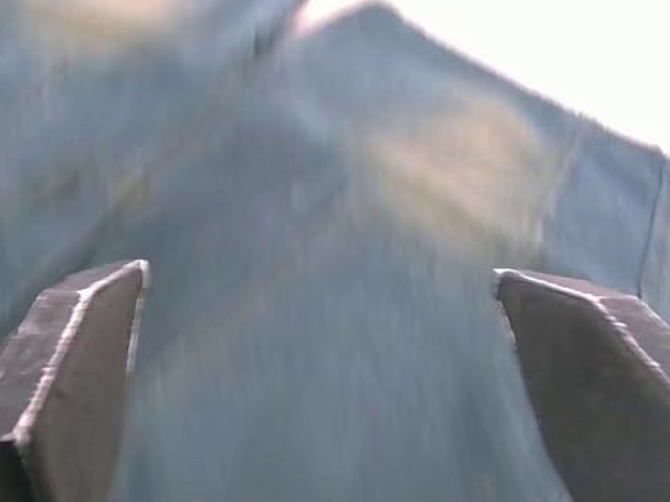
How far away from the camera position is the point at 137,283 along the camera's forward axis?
0.318ft

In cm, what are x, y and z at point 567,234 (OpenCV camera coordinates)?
(13.0, -1.0, 33.6)

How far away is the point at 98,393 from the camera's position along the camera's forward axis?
0.073 m

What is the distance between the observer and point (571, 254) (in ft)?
1.069

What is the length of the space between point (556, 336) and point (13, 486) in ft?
0.242

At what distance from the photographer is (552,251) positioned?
0.324 metres

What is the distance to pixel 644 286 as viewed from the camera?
32.5cm

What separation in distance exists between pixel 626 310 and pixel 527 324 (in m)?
0.019

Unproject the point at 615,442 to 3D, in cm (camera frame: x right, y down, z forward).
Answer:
(3.5, 2.4, 7.6)

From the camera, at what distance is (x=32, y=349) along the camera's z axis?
0.213ft

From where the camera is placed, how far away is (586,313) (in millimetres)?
83

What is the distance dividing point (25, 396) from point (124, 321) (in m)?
0.027

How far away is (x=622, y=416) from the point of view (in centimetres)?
7.5

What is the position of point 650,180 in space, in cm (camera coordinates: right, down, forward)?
(20.1, -4.6, 38.2)

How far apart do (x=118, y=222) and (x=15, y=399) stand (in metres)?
0.225

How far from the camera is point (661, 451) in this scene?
7.0cm
